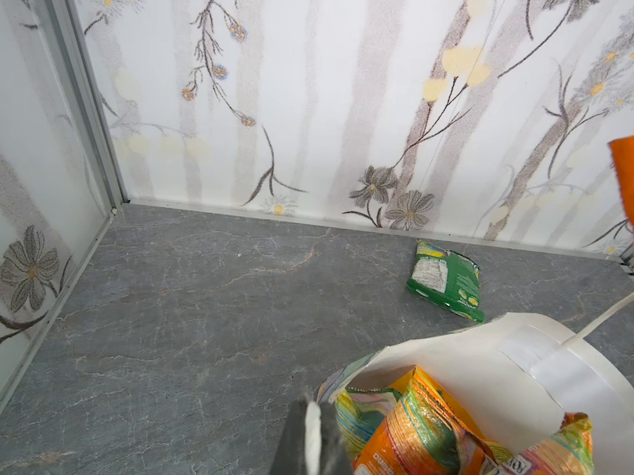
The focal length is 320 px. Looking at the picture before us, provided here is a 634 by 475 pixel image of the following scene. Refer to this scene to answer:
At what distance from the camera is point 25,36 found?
38.3 cm

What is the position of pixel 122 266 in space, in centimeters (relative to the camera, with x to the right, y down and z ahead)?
(-30.9, 4.2, 50.6)

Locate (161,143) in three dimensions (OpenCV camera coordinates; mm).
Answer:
(-277, -156, 563)

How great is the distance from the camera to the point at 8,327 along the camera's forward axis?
408mm

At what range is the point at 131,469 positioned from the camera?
0.35 m

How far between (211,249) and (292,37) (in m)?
0.34

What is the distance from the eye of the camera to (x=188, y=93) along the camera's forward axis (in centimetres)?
51.1

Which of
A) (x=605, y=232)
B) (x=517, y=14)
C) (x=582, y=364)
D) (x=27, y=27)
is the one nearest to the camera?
(x=582, y=364)

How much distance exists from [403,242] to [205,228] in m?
0.40

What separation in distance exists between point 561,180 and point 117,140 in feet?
2.83

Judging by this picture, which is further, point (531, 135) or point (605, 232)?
point (605, 232)

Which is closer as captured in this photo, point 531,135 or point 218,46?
point 218,46

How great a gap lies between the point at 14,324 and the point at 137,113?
0.33 metres

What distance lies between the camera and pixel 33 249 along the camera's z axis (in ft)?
1.44

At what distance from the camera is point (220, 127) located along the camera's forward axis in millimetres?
552

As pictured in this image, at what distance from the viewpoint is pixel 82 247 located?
1.787 ft

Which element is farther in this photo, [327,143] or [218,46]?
[327,143]

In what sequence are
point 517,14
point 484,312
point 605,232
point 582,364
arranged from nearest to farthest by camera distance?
1. point 582,364
2. point 517,14
3. point 484,312
4. point 605,232

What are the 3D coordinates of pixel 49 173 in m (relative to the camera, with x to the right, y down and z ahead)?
(-0.383, -0.086, 0.453)

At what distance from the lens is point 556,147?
0.62 metres

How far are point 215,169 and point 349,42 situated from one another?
0.31 metres

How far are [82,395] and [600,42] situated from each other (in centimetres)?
86.6

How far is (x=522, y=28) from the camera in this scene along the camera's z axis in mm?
482
